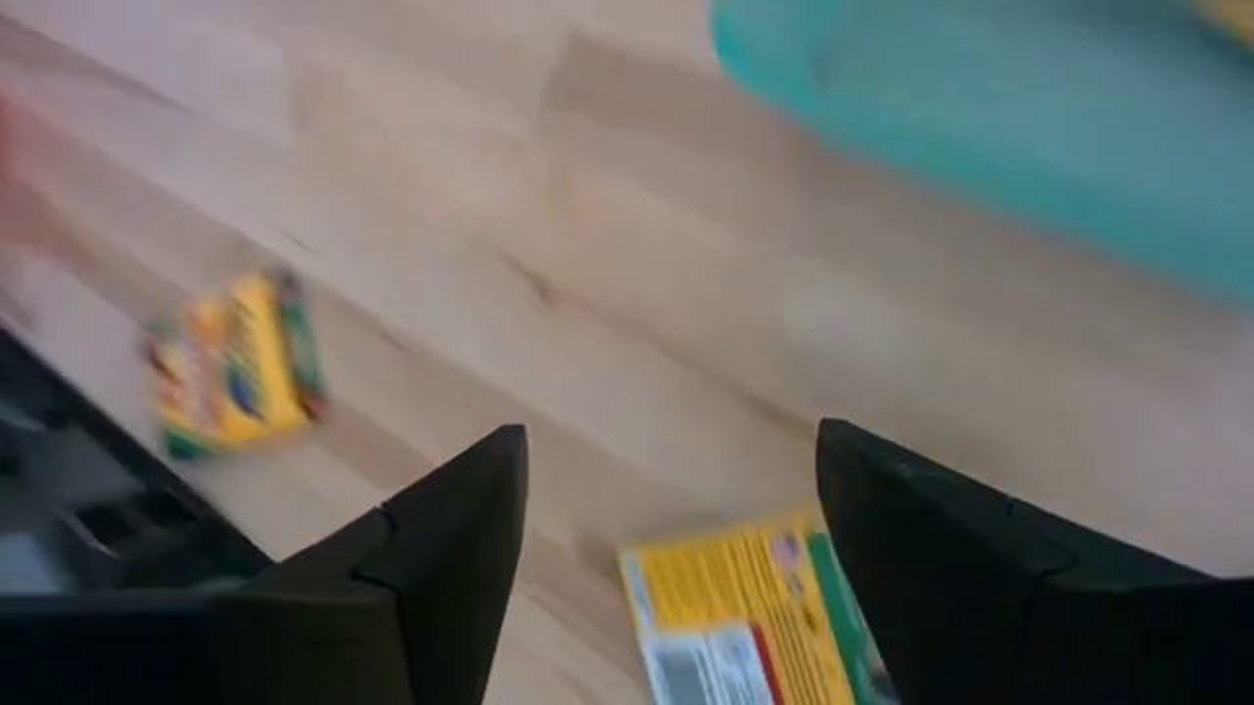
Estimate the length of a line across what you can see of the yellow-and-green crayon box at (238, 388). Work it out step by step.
Real size ≈ 7.2 cm
Opposite edges: (215, 296), (251, 440)
Size in pixels = √((251 - 215)² + (440 - 296)²) = 148 px
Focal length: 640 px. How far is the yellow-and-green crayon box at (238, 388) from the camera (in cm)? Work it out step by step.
Distance from the camera = focal length · real size / size in pixels = 640 · 7.2 / 148 = 31.1 cm
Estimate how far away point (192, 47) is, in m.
0.320
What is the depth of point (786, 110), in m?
0.194
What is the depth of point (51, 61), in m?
0.378
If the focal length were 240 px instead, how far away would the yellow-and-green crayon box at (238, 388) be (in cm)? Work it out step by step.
Distance from the camera = focal length · real size / size in pixels = 240 · 7.2 / 148 = 11.7 cm
